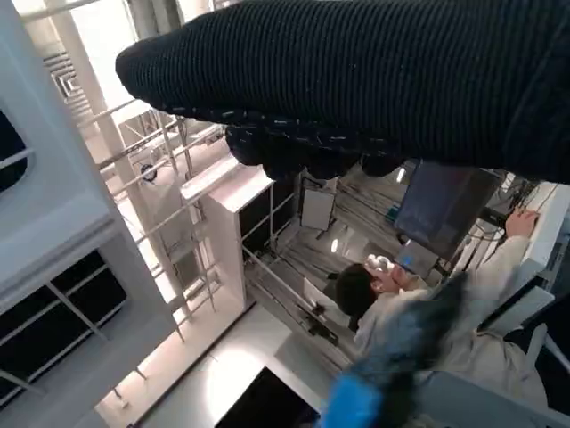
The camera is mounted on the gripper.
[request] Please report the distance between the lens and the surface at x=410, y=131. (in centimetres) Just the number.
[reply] 6.2
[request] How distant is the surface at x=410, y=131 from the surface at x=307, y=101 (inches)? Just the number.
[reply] 0.8
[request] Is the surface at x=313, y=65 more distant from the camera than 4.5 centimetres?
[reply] Yes.
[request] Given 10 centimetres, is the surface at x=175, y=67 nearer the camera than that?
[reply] Yes.
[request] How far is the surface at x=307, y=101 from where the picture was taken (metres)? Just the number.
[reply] 0.069
